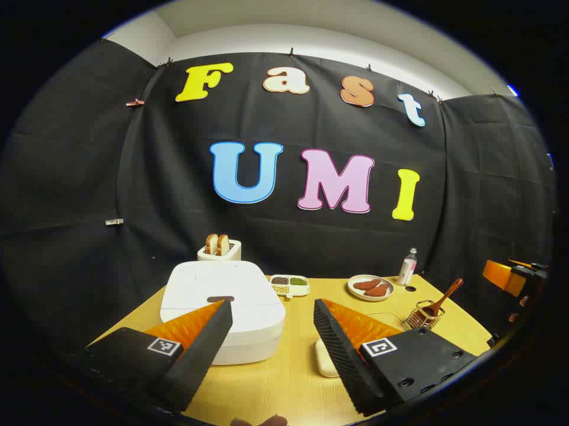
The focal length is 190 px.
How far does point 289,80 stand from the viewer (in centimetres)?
73.2

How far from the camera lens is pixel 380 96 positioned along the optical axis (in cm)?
75.1

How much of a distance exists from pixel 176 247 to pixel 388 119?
130.8cm

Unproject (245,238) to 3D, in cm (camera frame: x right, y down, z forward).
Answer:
(-17.1, 13.0, 81.9)

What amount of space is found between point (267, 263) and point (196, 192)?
492 millimetres

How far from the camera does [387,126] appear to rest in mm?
759

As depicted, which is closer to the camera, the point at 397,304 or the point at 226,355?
the point at 226,355

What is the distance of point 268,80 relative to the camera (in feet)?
2.395

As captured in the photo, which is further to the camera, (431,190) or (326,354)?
(431,190)

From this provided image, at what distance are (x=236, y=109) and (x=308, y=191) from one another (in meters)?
0.562

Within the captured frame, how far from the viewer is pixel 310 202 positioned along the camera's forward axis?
82.2 cm

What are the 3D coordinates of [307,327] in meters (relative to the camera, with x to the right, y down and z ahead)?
(0.072, 0.362, 0.437)

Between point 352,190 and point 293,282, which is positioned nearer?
point 293,282

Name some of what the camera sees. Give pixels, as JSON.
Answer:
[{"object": "pale wooden desk", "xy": [293, 378]}, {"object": "small wire chopstick holder", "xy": [423, 318]}, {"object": "brown wooden spoon", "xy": [441, 297]}, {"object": "small clear bottle", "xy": [408, 267]}]

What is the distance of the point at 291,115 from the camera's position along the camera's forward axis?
0.771 metres

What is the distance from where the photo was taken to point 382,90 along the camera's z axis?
29.64 inches

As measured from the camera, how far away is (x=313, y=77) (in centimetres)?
73.2

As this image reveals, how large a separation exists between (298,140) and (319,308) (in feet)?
2.639
